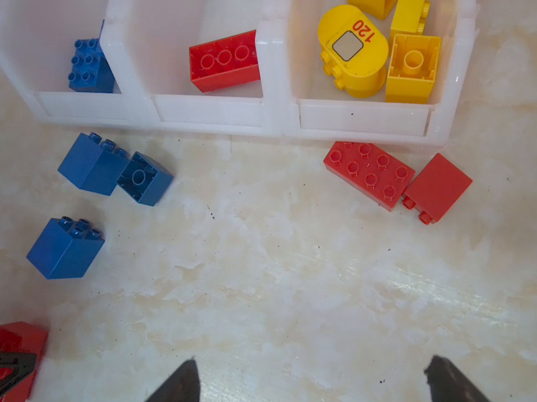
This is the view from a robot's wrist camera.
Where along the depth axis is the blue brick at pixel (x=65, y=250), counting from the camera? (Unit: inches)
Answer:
9.9 in
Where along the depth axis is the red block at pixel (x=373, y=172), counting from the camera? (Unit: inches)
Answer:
9.0 in
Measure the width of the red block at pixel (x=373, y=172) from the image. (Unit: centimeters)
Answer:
3.3 cm
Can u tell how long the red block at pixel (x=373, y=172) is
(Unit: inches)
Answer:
2.5 in
